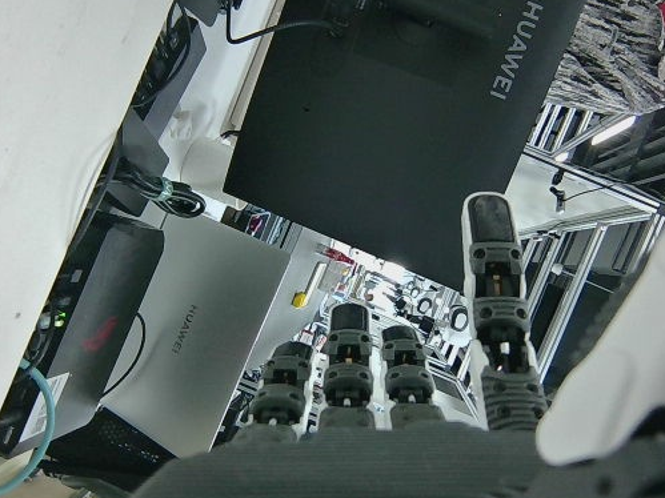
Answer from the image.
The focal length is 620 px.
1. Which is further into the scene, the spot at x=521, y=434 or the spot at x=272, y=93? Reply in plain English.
The spot at x=272, y=93 is the more distant one.
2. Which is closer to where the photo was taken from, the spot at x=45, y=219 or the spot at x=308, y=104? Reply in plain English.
The spot at x=45, y=219, I think.
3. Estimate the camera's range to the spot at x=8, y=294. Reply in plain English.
17.8 inches, roughly.
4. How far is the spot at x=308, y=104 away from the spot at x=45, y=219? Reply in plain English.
That's roughly 13.6 inches.
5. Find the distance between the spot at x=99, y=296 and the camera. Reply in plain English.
It's 26.2 inches away.
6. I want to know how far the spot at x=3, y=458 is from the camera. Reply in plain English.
Looks like 26.4 inches.
